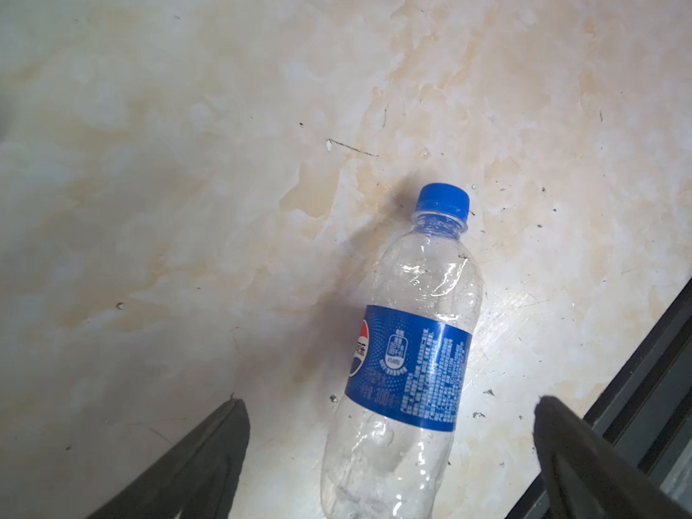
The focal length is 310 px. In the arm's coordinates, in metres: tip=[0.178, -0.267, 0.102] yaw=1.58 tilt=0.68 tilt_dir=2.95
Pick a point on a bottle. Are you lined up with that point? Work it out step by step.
Bottle: pixel (390, 436)
Going straight down, the gripper lands at: (369, 386)
Gap right in the picture ≈ 0.008 m
Gap up in the picture ≈ -0.018 m
Picture right, in the arm's axes = (cos(yaw), sin(yaw)) = (cos(1.58), sin(1.58)) = (-0.009, 1.000)
Picture up, in the arm's axes = (-sin(yaw), cos(yaw)) = (-1.000, -0.009)
Move = gap right × picture right + gap up × picture up = 0.008 × (-0.009, 1.000) + (-0.018) × (-1.000, -0.009) = (0.018, 0.008) m
Goal = tip + move = (0.178, -0.267) + (0.018, 0.008) = (0.196, -0.259) m
Distance to move = √(0.018² + 0.008²) = 0.01970 m
Lined up (within 0.02 m)? 0.01970 < 0.02, so yes
